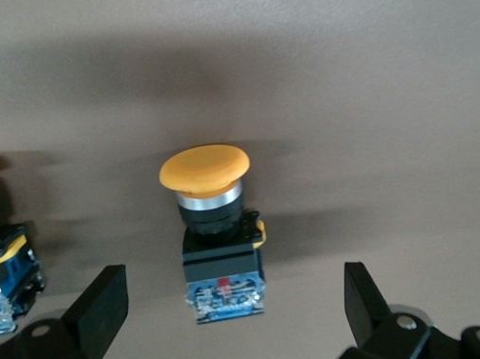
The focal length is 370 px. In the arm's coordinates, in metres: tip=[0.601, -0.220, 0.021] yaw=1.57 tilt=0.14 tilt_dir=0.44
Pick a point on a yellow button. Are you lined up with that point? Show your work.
Yellow button: at (203, 169)
Spot straight below the gripper: (235, 263)
Error right in the picture ~ -0.013 m
Error up in the picture ~ 0.044 m
Picture right, in the arm's axes = (cos(yaw), sin(yaw)) = (cos(1.57), sin(1.57)) = (0.001, 1.000)
Picture up, in the arm's axes = (-sin(yaw), cos(yaw)) = (-1.000, 0.001)
Move = error right * picture right + error up * picture up = -0.013 * (0.001, 1.000) + 0.044 * (-1.000, 0.001) = (-0.044, -0.013) m
Target = tip + move = (0.601, -0.220) + (-0.044, -0.013) = (0.557, -0.233) m
Length of the move = sqrt((-0.044)**2 + (-0.013)**2) = 0.046 m
Lined up (within 0.02 m)? 0.046 >= 0.02, so no
